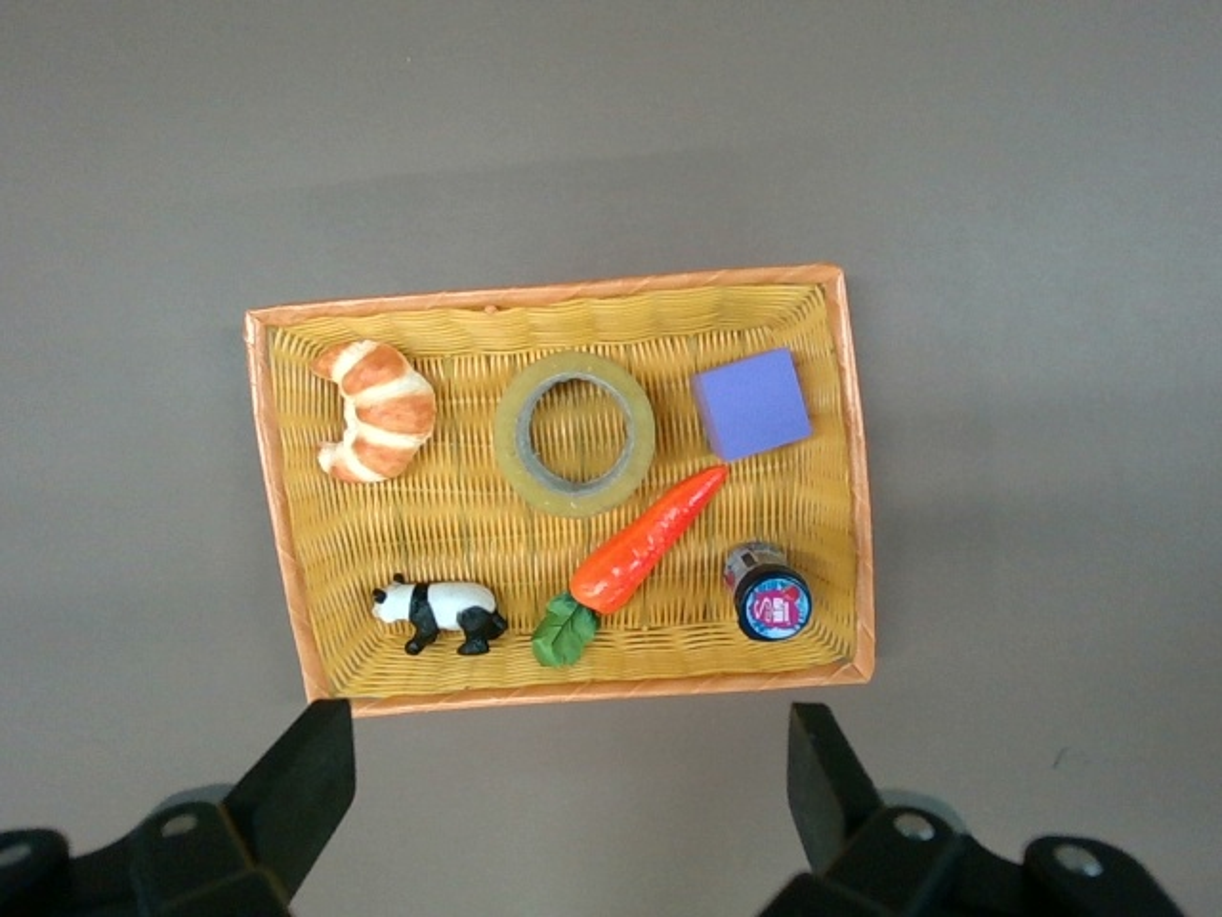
- To fill a windowsill from end to end, which would you need a greater number of, the purple cube located at (749, 400) or the basket located at (447, 520)?
- The purple cube.
- With the origin at the tape and x increasing to the left in the image, is the purple cube located at (749, 400)'s x coordinate positive or negative?
- Negative.
- To separate the tape from the purple cube located at (749, 400) by inserting the gripper between them, on which side of the purple cube located at (749, 400) does it enter in the image, right or left?
- Left.
- Which of the tape or the basket located at (447, 520) would be the wrong answer to 'which is smaller in real life?'
- The basket.
